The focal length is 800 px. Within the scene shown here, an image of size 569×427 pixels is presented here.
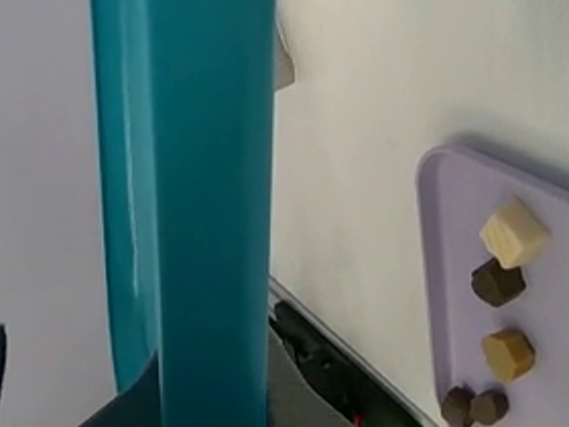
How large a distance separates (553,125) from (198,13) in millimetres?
312

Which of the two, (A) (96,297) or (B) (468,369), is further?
(A) (96,297)

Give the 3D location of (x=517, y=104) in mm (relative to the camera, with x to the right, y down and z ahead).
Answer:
(105, -49, 368)

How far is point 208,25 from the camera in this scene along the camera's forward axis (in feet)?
0.22

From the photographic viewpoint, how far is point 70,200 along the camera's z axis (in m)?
0.83

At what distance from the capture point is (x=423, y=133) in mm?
440

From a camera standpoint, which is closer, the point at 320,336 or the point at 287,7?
the point at 287,7

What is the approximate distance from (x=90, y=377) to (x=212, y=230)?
3.015 feet

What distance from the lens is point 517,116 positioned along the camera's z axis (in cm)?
37.1

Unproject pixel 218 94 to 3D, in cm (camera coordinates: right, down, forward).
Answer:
(-0.6, -1.0, 7.0)

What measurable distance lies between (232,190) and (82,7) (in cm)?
73.7

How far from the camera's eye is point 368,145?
1.629ft

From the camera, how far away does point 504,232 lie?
385 mm

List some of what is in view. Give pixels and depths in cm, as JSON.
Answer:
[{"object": "teal lid", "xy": [196, 39], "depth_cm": 6.8}]

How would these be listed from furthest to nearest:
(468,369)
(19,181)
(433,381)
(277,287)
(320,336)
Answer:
(19,181) → (277,287) → (320,336) → (433,381) → (468,369)

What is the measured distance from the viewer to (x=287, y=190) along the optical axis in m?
0.64

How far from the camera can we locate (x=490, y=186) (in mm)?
404
